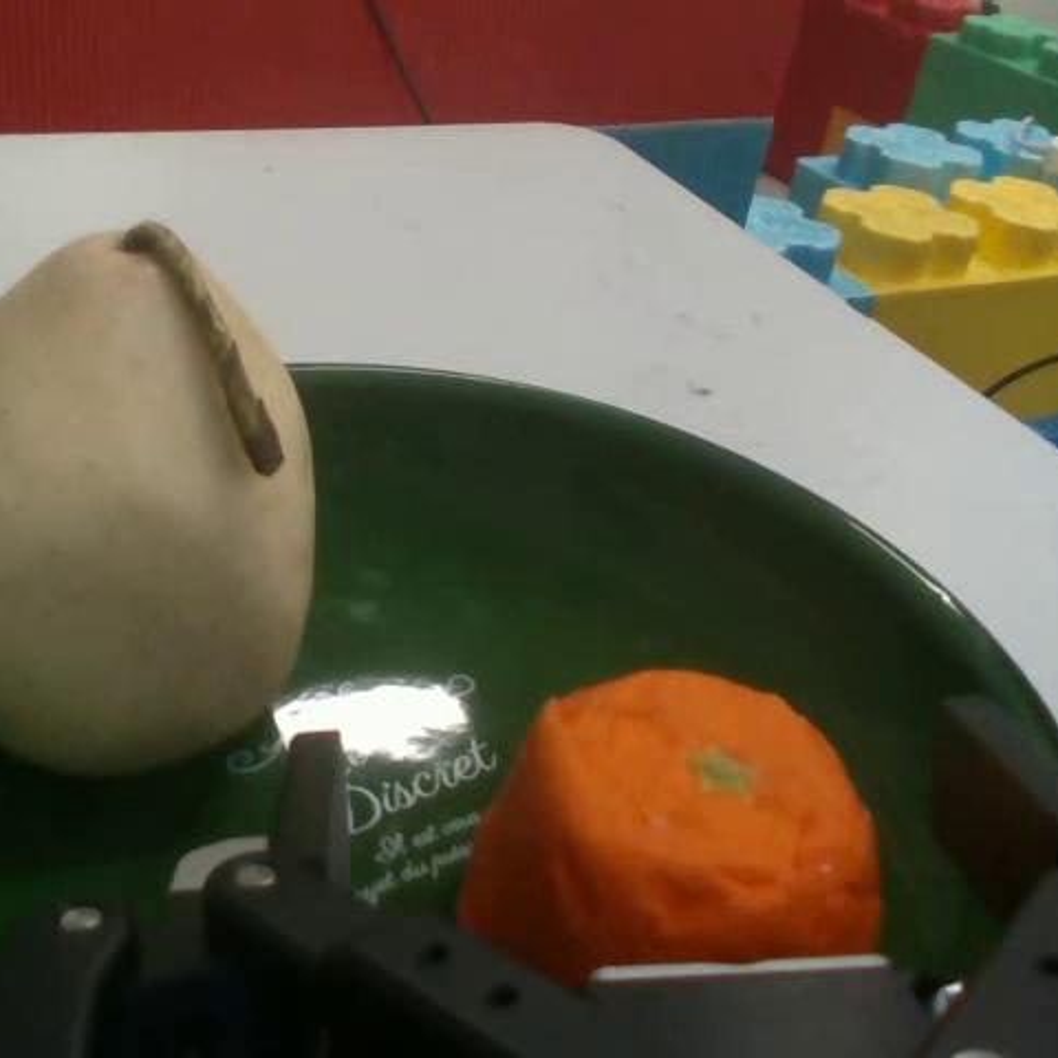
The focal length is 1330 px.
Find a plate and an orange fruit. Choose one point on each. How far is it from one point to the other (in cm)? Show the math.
Plate: pixel (627, 552), depth ≈ 29.2 cm
Orange fruit: pixel (679, 821), depth ≈ 17.3 cm
Gap across the image ≈ 3.6 cm
Depth gap = 29.2 - 17.3 = 11.9 cm
Total distance = √(gap across the image² + depth gap²) = √(3.6² + 11.9²) = 12.4 cm
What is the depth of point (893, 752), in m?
0.244
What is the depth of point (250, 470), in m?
0.203
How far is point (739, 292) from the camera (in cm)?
44.7
